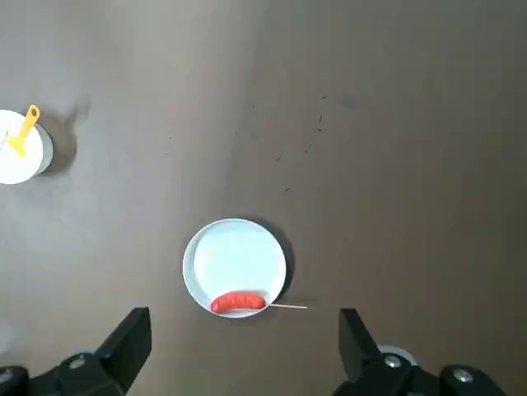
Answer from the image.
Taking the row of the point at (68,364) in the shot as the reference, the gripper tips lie above it.
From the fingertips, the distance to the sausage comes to 17.0 inches.
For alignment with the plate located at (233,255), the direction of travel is left.
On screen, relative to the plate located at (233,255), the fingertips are lower.
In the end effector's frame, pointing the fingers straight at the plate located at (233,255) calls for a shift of 2.0 inches to the left and 3.7 inches down.
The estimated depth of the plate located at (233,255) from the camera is 22.8 inches.
